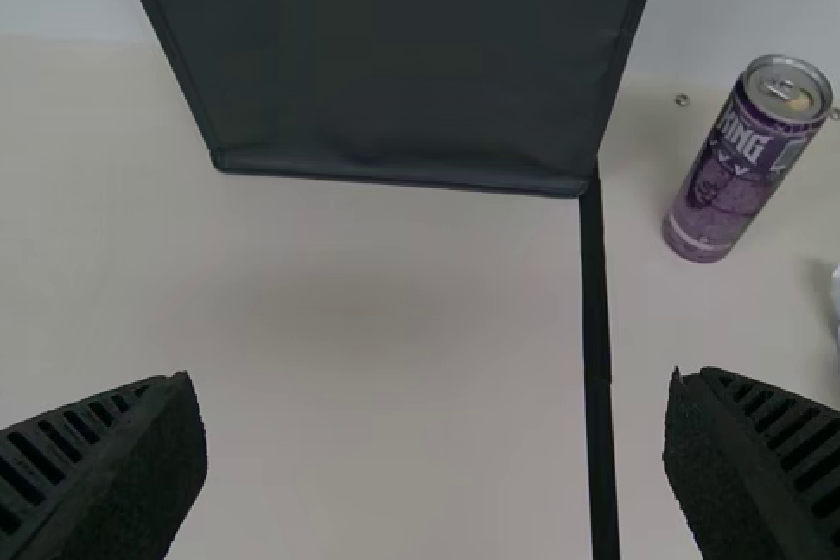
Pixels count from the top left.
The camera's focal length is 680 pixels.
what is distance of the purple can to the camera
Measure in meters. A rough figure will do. 0.40
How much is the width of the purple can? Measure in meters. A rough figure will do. 0.05
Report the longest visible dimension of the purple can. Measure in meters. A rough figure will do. 0.15
